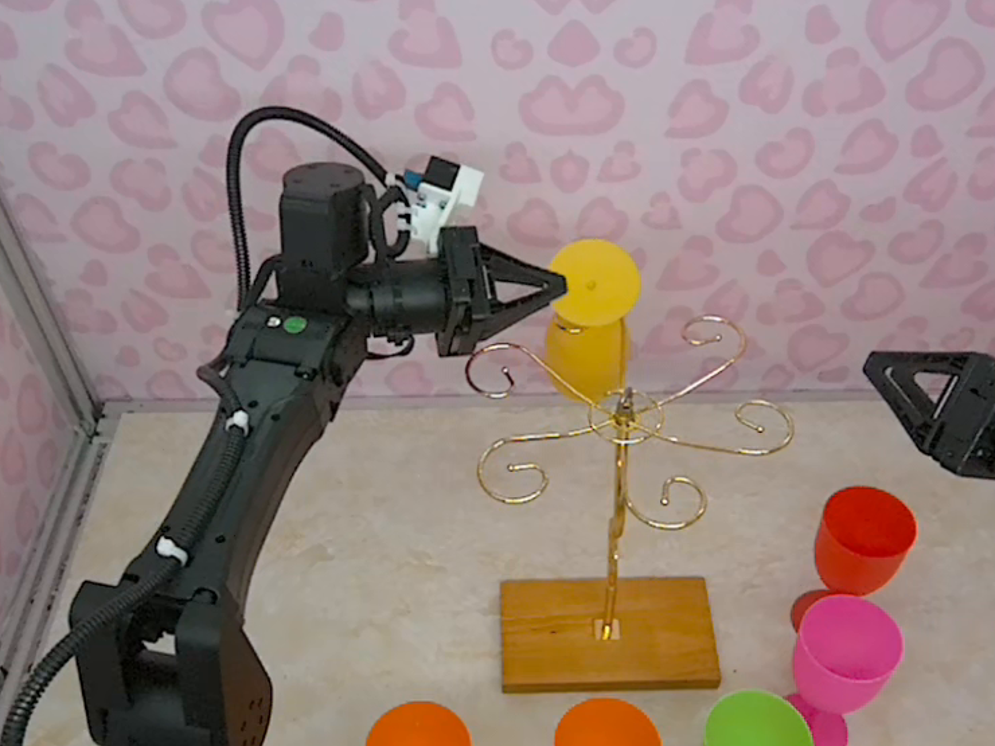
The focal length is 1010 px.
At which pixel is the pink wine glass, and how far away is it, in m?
(845, 656), 0.820 m
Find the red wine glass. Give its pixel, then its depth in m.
(862, 536), 0.916 m
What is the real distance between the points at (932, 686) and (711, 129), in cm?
59.1
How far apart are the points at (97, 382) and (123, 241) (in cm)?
22.9
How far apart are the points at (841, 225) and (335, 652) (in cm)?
69.9
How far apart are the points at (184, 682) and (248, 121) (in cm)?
43.1
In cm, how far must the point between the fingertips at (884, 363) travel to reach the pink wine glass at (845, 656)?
27.3
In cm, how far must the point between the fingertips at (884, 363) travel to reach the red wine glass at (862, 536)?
29.5
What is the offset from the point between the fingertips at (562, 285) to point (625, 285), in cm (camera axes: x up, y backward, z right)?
0.2, -0.9, 5.1
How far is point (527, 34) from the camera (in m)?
0.927
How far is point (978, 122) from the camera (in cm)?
99.3
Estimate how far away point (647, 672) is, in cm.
97.6
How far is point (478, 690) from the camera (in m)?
0.983
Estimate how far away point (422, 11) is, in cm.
91.4
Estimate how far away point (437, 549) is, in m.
1.091
